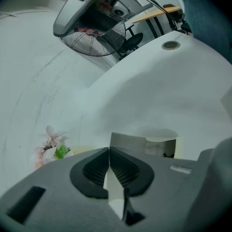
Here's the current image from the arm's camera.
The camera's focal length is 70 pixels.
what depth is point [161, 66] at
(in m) About 0.162m.
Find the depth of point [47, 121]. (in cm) It's about 20.1cm away.
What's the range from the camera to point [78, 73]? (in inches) Point [78, 73] sits about 15.9in away.
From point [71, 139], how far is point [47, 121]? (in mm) Around 133mm, point to point.
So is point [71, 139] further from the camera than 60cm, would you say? No
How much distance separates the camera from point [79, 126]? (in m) The depth is 0.318m.
